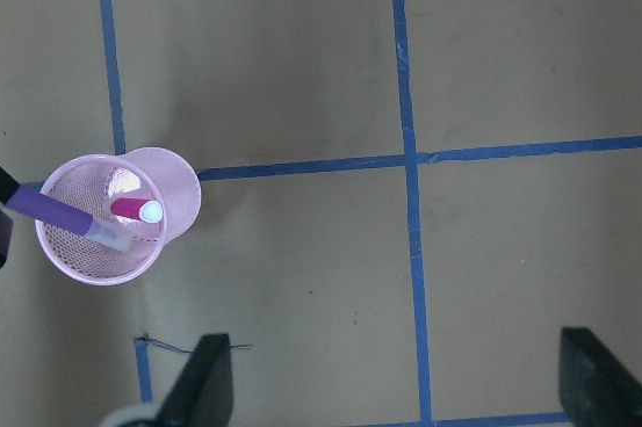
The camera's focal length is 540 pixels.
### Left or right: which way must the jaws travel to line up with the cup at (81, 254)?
Left

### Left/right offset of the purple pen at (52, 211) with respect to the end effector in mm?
197 mm left

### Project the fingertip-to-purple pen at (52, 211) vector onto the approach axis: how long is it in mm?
174 mm

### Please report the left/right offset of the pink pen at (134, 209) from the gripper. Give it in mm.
165 mm left

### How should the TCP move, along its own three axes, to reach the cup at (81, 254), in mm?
207 mm left, 44 mm down, 225 mm forward

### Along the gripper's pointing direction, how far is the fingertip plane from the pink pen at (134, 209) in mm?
218 mm

